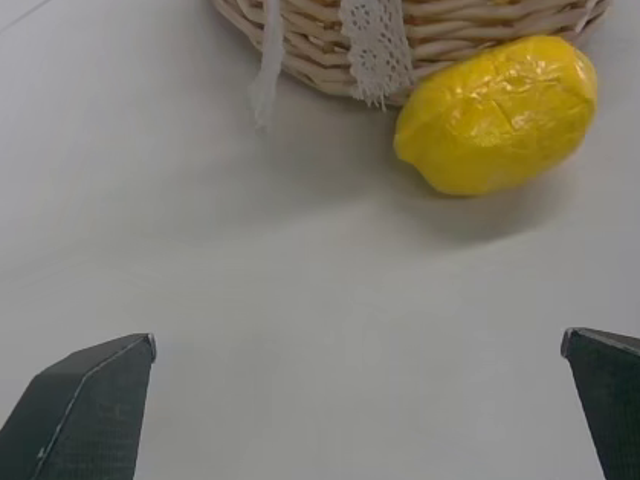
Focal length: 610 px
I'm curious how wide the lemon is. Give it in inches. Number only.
1.9
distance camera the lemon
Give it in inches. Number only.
8.2
